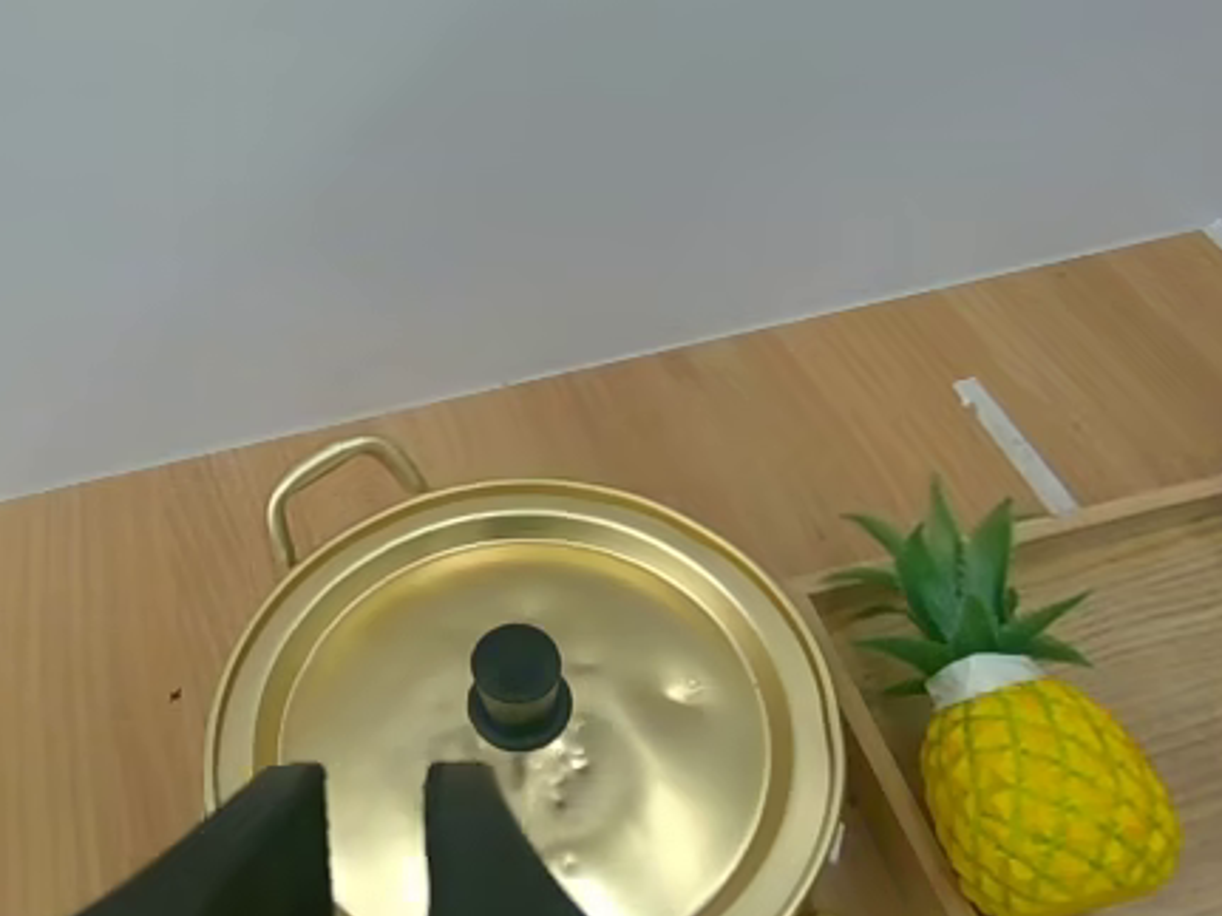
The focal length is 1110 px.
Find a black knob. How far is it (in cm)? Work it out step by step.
Position in the image: (517, 684)
Opposite edges: (518, 625), (518, 752)
Size in the image = 752 − 625 = 127 px
Physical size ≈ 3.4 cm
Depth = focal length × physical size / size in the image = 1110 × 3.4 / 127 = 29.7 cm
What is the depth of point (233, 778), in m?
0.291
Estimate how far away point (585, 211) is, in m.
0.424
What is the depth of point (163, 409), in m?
0.445
